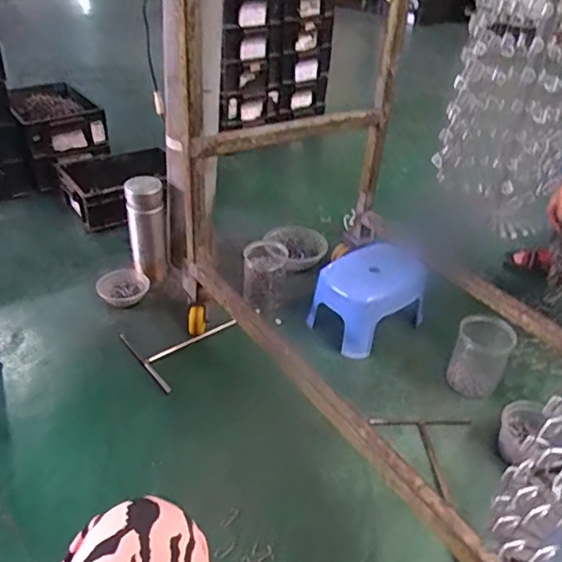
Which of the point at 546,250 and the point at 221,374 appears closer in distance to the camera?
the point at 221,374

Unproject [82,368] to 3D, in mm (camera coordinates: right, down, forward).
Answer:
(-397, 176, 1075)

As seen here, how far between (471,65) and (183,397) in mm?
804

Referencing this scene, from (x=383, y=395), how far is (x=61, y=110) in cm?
130.7

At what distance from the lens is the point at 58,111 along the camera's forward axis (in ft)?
5.396

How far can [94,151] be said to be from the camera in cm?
174.3

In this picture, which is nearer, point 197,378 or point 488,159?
point 488,159

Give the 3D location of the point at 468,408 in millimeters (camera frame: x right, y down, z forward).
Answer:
(365, 248, 1043)

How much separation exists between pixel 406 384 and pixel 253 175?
116.3cm

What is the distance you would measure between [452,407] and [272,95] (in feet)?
4.805

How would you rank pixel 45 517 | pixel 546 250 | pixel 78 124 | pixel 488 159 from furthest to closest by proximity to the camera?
1. pixel 78 124
2. pixel 546 250
3. pixel 488 159
4. pixel 45 517

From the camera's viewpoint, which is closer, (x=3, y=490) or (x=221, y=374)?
(x=3, y=490)

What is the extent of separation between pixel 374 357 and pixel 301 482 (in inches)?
14.97

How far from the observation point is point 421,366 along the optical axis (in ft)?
3.773

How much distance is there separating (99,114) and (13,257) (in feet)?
1.944

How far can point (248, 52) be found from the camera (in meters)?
1.945

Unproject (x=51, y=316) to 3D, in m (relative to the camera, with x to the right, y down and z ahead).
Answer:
(-0.514, 0.080, 1.202)

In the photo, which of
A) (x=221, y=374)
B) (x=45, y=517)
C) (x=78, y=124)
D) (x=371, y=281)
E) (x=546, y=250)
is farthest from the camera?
(x=78, y=124)

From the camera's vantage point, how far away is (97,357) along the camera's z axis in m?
1.101

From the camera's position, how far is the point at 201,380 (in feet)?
3.492

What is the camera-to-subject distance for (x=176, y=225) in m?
1.295

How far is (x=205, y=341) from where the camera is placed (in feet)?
3.789

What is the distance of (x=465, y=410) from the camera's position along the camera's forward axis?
1036 mm
